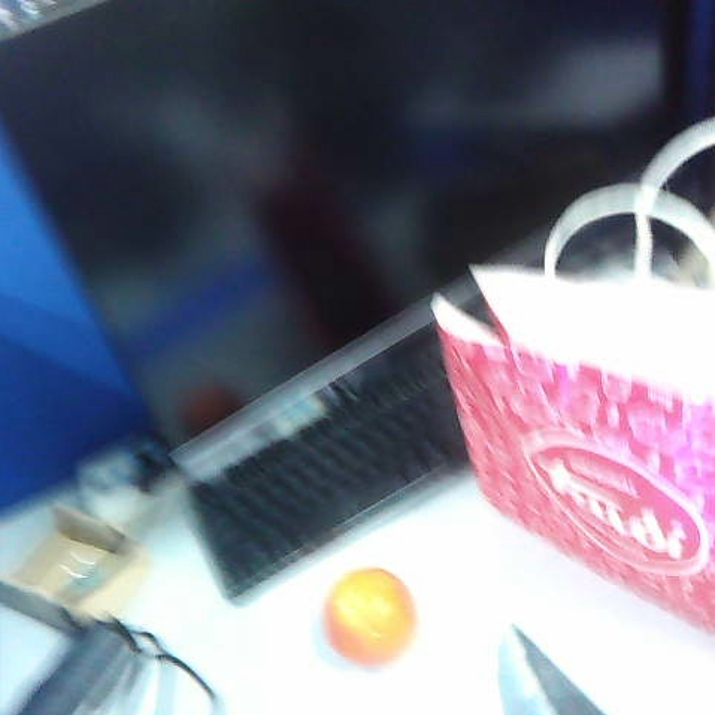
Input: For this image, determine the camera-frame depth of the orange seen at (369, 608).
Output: 515 mm
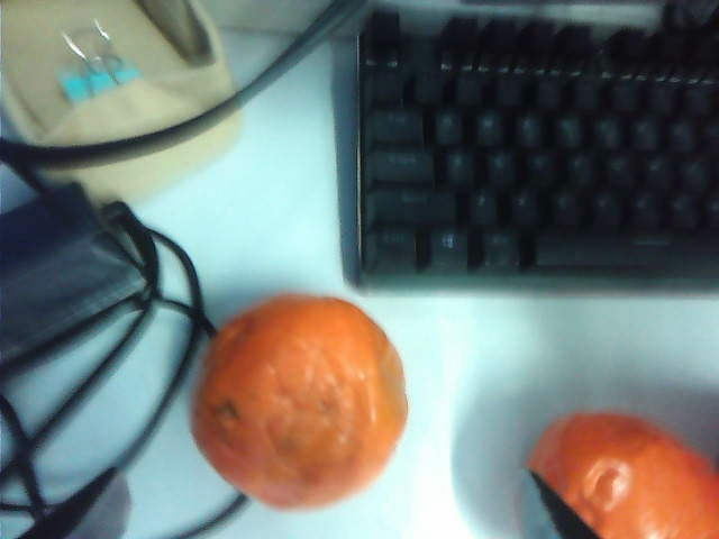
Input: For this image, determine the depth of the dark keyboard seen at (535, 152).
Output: 243 mm
